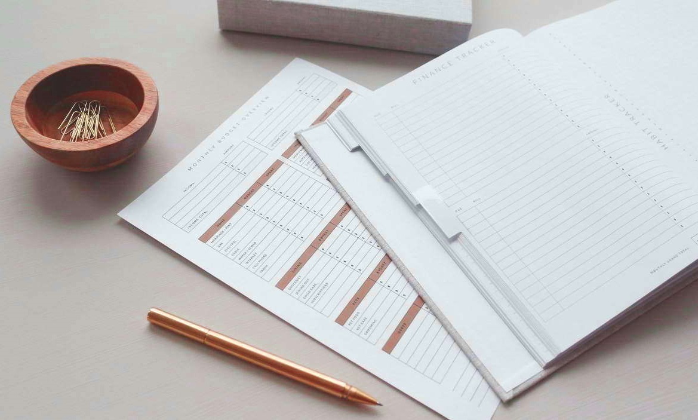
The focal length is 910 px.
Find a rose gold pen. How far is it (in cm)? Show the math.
Location: (259, 358)
Endpoints: (148, 312), (380, 404)
Span in pixels = sqrt((380 - 148)**2 + (404 - 312)**2) = 250 px
Physical span ~ 13.6 cm
Depth = focal length * physical span / span in pixels = 910 * 13.6 / 250 = 49.5 cm
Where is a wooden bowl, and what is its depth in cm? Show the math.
Location: (82, 86)
Endpoints: (11, 116), (156, 106)
Span in pixels = sqrt((156 - 11)**2 + (116 - 106)**2) = 145 px
Physical span ~ 8.8 cm
Depth = focal length * physical span / span in pixels = 910 * 8.8 / 145 = 55.2 cm
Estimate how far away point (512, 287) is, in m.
0.518
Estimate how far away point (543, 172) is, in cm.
55.4
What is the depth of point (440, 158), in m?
0.567
